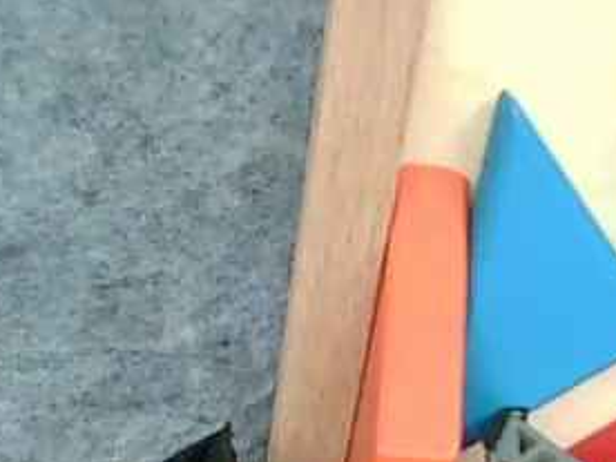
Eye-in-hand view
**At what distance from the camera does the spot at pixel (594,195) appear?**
approx. 0.120 metres

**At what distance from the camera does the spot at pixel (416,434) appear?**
approx. 0.097 metres

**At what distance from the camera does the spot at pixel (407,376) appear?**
approx. 0.101 metres

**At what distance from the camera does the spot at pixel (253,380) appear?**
approx. 0.131 metres

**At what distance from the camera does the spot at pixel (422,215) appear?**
approx. 0.116 metres

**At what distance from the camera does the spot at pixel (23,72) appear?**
approx. 0.117 metres

